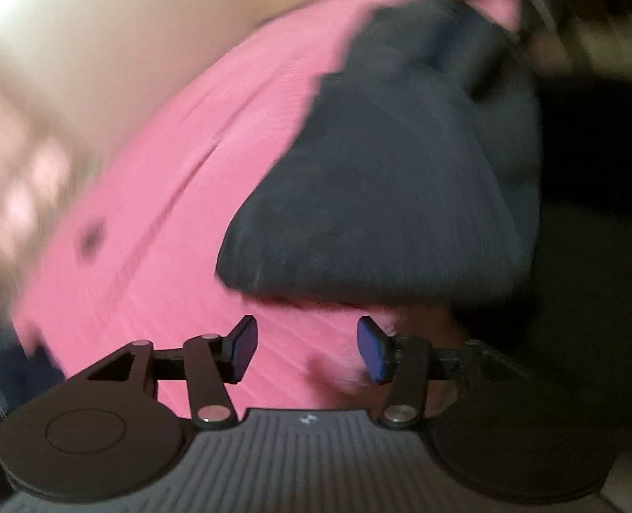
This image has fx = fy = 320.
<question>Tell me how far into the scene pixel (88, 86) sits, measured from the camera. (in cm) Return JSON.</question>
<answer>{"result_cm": 91.4}</answer>
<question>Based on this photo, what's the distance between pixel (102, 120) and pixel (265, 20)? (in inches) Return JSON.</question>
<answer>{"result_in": 39.8}</answer>
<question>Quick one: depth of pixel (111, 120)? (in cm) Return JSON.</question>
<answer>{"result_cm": 104.6}</answer>
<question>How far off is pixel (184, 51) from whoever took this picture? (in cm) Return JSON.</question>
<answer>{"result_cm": 116.3}</answer>
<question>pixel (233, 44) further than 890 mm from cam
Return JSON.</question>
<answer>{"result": true}</answer>
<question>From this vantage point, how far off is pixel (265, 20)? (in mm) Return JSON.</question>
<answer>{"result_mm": 1368}</answer>
